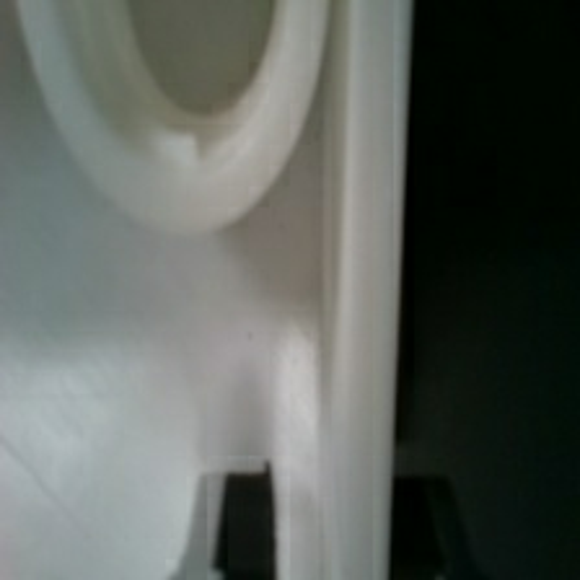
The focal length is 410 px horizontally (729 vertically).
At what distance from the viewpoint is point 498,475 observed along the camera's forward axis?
0.124 m

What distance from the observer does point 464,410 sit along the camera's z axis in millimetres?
119

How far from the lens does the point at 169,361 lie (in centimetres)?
11.2

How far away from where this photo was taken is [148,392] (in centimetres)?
11.3

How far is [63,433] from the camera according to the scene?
114 mm

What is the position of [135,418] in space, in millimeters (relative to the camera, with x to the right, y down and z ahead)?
(-44, 21, 115)

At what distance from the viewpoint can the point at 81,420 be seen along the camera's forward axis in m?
0.114

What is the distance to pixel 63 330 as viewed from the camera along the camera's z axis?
0.108m

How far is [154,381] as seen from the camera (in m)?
0.113

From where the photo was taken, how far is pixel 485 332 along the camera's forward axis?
0.114 m

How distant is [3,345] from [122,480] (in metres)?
0.037

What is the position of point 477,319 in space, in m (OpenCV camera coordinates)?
(0.051, 0.005, 0.114)

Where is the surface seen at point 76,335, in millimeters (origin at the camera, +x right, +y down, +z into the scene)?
(-58, 7, 109)
